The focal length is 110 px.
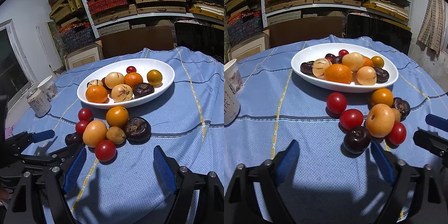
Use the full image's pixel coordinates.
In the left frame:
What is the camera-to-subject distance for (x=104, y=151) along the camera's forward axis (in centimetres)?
14.1

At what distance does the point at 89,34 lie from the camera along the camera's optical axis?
119.9 cm

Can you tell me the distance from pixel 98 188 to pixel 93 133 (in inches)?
3.10

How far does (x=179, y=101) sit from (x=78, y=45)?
5.362 feet

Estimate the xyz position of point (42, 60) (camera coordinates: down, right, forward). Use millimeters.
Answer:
(-709, -964, 1165)

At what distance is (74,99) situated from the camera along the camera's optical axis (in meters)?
0.330

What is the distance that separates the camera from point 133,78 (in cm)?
22.8

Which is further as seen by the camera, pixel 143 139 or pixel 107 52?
pixel 107 52

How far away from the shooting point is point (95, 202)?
0.109 m

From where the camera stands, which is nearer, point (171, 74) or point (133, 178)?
point (133, 178)

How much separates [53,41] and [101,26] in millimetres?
752

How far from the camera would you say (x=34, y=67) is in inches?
43.24

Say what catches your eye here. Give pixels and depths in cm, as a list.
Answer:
- dark wrinkled fruit (138, 128): 15.4 cm
- yellow-orange fruit (95, 133): 15.6 cm
- drink can (38, 105): 30.5 cm
- paper cup (48, 88): 36.2 cm
- white oval plate (166, 68): 25.6 cm

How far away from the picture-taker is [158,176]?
11.1 cm

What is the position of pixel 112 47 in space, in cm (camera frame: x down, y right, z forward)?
(-77.5, -0.7, 115.7)

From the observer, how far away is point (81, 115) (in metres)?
0.213

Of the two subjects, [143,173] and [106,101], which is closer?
[143,173]

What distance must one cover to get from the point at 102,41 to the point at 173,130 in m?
1.356
